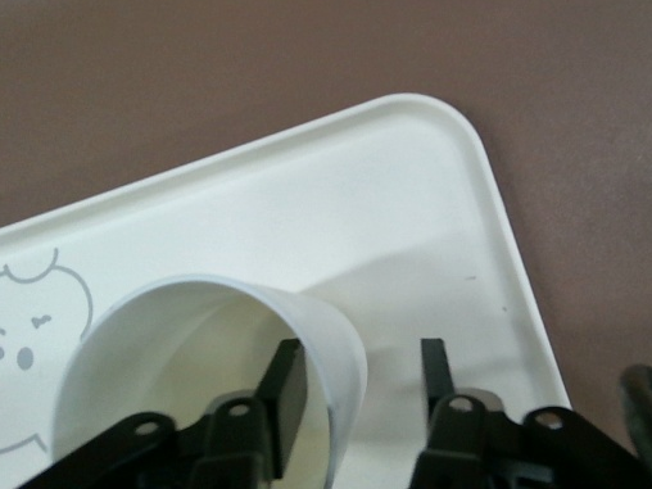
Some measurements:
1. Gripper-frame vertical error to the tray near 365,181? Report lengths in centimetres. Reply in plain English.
The gripper's vertical error to the tray near 365,181, expressed in its own frame, is 5.5 centimetres up.
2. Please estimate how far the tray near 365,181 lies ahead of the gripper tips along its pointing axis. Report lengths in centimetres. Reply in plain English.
The axial distance from the jaws to the tray near 365,181 is 5.1 centimetres.
